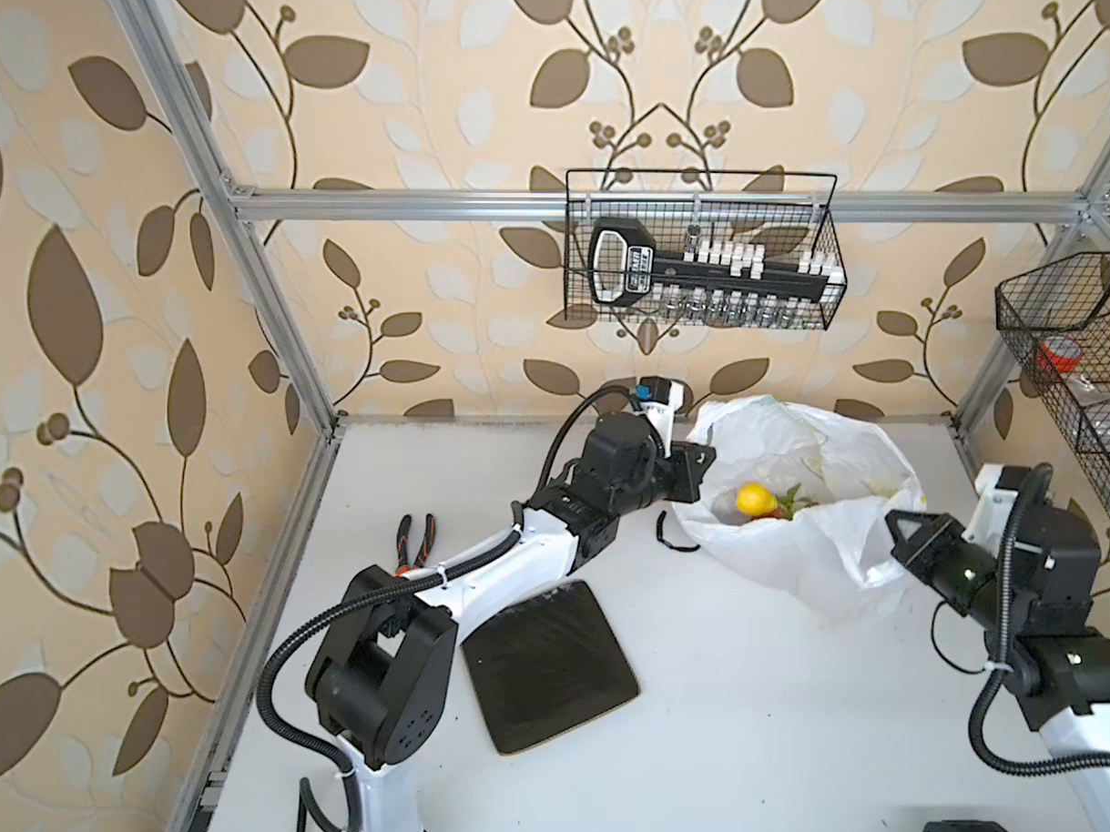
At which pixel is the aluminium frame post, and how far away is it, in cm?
(147, 20), 76.8 cm
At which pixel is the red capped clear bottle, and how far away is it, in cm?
(1060, 353), 89.4 cm
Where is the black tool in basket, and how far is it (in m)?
(626, 269), 0.867 m
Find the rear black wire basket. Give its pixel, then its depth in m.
(774, 265), 0.837 m
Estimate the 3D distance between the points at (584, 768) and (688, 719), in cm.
15.0
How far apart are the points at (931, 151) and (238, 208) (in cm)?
95.1
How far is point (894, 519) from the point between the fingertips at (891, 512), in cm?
1.7
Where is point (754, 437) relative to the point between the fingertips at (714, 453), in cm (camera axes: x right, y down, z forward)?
6.4, -2.5, 5.7
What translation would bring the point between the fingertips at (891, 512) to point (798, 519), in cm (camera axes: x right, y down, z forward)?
-7.6, 1.2, 9.7
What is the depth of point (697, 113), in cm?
85.7
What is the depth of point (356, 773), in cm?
54.6
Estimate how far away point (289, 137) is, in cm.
88.9
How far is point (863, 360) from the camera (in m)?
1.173
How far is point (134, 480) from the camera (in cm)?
78.8
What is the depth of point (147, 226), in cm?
80.9
